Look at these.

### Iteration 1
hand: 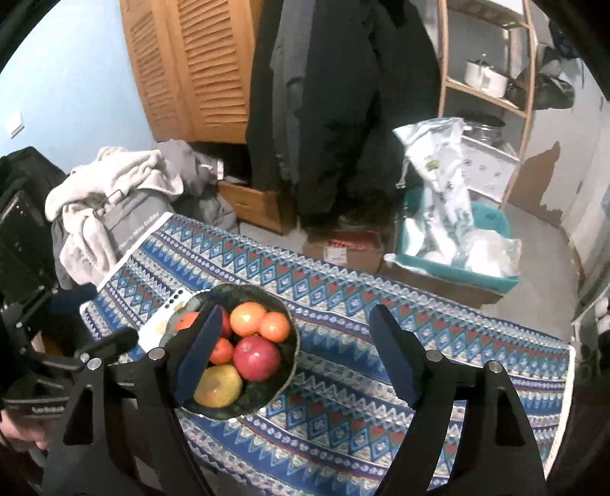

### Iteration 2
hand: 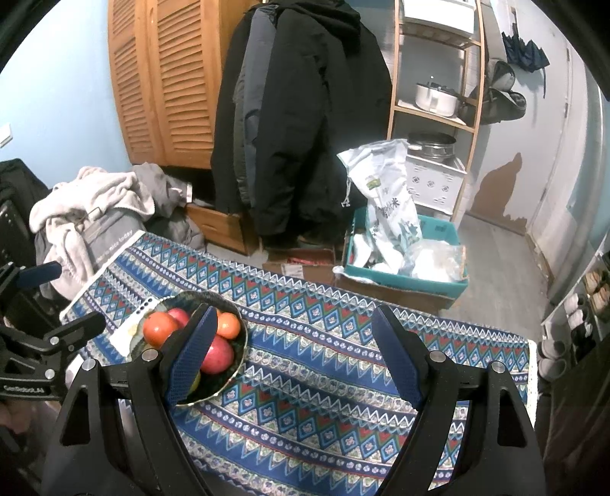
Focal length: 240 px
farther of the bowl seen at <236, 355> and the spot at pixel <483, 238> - The spot at pixel <483, 238>
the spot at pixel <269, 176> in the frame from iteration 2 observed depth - 0.595 metres
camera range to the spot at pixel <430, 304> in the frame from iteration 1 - 0.360 metres
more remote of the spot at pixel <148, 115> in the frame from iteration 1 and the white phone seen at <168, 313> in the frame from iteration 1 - The spot at pixel <148, 115> in the frame from iteration 1
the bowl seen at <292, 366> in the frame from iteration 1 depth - 0.301 metres
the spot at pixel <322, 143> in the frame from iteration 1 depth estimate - 0.490 metres
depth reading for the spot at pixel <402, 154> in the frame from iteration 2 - 0.574 metres
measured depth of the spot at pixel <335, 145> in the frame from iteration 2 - 0.569 metres
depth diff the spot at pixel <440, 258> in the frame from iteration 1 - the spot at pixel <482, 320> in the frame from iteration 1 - 0.182 metres
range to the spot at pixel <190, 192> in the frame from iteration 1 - 0.841 metres
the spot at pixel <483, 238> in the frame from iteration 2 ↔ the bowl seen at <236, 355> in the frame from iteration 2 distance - 1.584 metres
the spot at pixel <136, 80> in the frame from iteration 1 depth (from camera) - 0.734 metres
